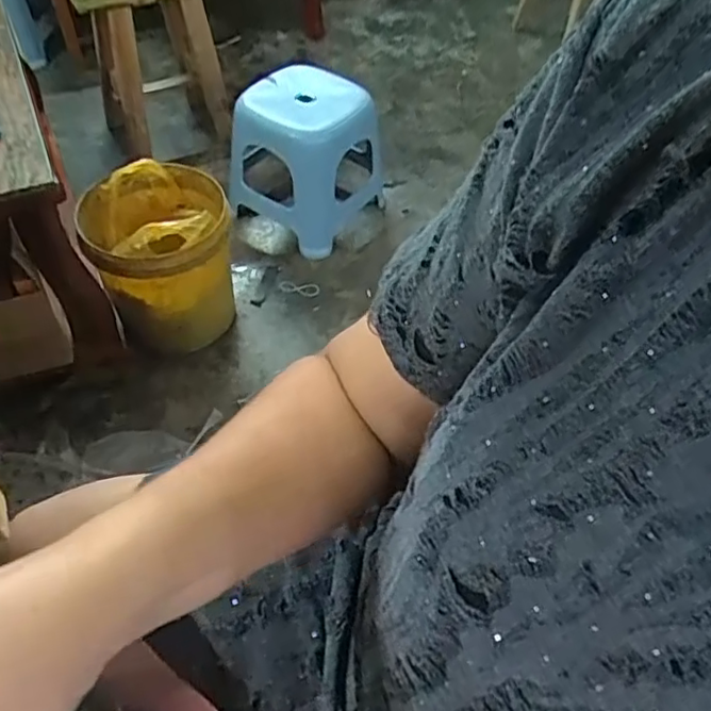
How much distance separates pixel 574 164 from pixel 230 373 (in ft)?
3.69

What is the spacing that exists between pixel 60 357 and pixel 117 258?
0.23 metres

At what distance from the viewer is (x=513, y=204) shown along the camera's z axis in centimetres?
24.4

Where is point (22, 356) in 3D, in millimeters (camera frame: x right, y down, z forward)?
(-580, 1, 1131)

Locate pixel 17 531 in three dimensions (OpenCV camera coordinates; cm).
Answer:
(-28.3, 14.7, 54.2)

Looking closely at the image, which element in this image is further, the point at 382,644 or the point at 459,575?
the point at 382,644

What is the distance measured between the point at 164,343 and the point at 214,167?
30.39 inches

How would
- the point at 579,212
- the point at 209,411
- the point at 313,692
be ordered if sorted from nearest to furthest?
the point at 579,212
the point at 313,692
the point at 209,411

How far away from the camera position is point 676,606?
19.6 centimetres

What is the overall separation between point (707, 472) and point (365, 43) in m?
2.28

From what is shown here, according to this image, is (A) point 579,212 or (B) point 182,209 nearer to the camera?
(A) point 579,212

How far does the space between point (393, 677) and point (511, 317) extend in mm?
186

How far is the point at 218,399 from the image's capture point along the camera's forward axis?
1.27 meters

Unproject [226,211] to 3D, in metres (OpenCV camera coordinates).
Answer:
(-0.235, -0.262, 1.177)

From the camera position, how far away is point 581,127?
0.22m

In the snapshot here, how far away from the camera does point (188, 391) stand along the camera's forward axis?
1.26 metres

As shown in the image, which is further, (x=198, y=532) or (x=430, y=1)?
(x=430, y=1)

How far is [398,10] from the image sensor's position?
232.1 centimetres

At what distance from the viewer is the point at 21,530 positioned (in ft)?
1.77

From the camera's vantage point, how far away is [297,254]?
153.7 cm

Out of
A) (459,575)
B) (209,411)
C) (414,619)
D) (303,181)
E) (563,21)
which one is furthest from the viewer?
(563,21)

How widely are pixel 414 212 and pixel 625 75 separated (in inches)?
57.75

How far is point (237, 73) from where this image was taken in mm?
2060
